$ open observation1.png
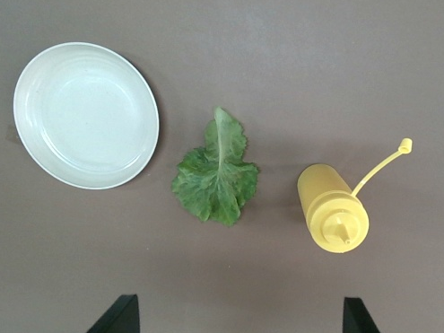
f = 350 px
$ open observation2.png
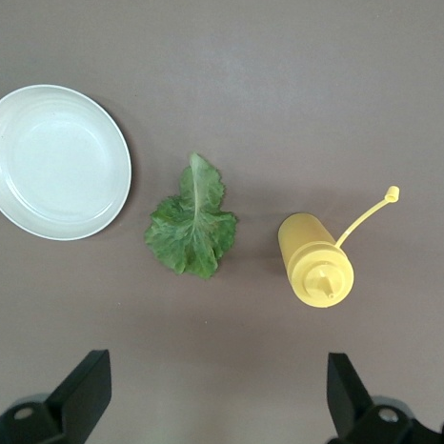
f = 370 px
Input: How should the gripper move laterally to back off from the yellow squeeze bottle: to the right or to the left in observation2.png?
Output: Left.
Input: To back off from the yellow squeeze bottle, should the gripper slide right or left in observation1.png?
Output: Left.
